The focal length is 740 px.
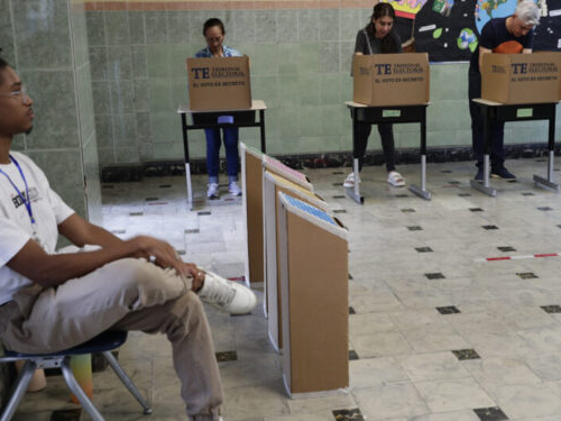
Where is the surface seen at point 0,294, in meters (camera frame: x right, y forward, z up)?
(-0.82, 2.23, -0.25)

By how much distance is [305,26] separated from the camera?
7543 millimetres

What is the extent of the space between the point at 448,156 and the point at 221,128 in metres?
2.82

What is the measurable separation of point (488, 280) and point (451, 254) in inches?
21.2

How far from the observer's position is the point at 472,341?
338 centimetres

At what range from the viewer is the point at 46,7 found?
2.93m

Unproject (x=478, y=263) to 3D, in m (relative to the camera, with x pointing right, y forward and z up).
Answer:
(1.22, 4.53, -0.33)

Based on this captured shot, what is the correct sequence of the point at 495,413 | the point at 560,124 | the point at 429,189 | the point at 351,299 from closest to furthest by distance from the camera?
1. the point at 495,413
2. the point at 351,299
3. the point at 429,189
4. the point at 560,124

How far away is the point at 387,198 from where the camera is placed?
6.42 metres

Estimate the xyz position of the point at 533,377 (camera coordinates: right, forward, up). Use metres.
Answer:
(1.03, 3.00, -0.68)

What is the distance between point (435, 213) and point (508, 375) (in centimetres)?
290

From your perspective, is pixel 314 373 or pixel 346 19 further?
pixel 346 19

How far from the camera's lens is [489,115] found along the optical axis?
636 cm

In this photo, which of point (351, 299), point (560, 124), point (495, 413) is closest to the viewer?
point (495, 413)

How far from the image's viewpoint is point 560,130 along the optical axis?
8.16 metres

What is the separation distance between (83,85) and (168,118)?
4.36 meters

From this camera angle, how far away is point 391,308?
12.6 feet

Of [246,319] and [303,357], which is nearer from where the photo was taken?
[303,357]

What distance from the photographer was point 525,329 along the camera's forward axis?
11.5 ft

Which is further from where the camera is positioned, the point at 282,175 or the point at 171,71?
the point at 171,71

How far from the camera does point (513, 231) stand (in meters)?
5.23

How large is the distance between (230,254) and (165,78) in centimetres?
313

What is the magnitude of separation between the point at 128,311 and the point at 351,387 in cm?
111
